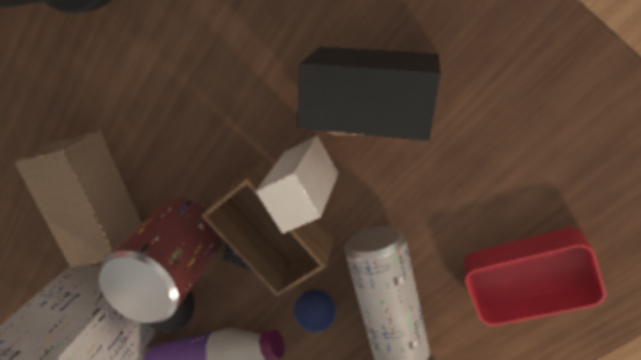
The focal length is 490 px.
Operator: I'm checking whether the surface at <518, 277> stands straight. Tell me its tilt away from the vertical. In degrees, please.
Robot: 90°
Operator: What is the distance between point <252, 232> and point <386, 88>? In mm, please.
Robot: 204 mm
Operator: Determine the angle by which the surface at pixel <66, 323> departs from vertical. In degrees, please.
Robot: 0°
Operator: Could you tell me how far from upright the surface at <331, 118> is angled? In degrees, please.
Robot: 90°
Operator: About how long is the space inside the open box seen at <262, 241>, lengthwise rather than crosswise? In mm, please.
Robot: 95 mm
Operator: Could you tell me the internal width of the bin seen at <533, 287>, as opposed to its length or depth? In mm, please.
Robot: 57 mm
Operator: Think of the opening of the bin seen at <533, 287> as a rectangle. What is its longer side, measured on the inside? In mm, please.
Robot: 95 mm
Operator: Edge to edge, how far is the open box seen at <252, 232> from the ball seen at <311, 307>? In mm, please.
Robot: 24 mm
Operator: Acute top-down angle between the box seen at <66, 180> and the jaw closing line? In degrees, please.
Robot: 72°
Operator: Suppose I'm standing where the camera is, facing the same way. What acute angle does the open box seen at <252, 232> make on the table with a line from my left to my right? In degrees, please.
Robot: 49°
